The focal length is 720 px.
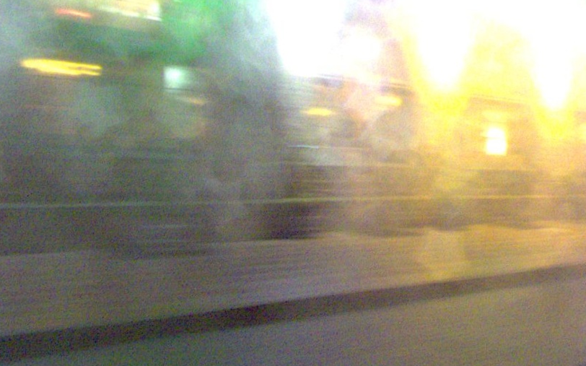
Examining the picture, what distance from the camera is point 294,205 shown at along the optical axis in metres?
12.0

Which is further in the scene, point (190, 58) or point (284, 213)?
point (284, 213)

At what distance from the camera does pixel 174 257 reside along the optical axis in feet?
30.7

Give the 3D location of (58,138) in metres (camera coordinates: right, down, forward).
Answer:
(-3.08, -0.57, 9.81)

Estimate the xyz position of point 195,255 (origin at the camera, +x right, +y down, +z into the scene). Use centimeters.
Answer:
(-125, 90, 948)

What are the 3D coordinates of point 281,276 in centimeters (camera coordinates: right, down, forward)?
(-11, 102, 816)

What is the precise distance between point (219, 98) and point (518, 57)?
8.02m

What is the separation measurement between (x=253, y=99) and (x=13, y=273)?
4.59 meters

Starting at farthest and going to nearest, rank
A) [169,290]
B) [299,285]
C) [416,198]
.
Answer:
[416,198] > [299,285] > [169,290]

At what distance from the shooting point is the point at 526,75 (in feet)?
53.1

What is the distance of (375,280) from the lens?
8175 mm

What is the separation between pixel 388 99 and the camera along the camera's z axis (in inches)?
542

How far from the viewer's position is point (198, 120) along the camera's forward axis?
518 inches

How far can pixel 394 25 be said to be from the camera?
13.5 metres

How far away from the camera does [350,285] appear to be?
25.8 feet

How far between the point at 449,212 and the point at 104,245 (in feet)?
22.5

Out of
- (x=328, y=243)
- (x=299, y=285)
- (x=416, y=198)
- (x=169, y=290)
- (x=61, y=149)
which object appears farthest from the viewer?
(x=416, y=198)

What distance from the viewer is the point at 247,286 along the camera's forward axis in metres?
7.57

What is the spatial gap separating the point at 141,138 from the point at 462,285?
494cm

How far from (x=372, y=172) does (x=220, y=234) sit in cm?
364

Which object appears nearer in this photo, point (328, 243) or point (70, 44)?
point (70, 44)

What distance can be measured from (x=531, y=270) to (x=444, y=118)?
5423mm
